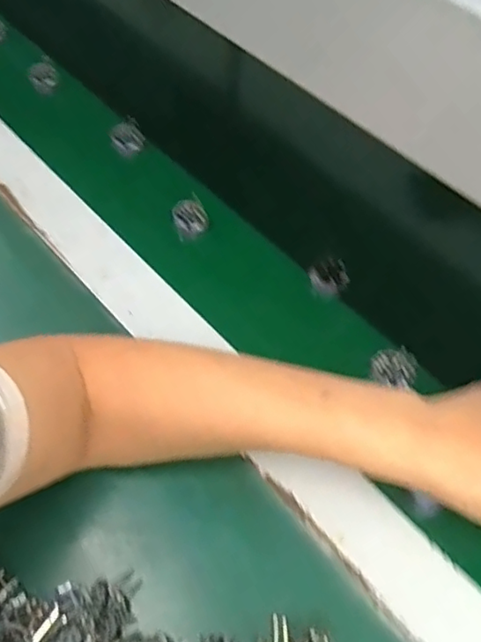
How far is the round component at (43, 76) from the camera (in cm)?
62.8
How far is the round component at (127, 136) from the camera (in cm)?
57.1
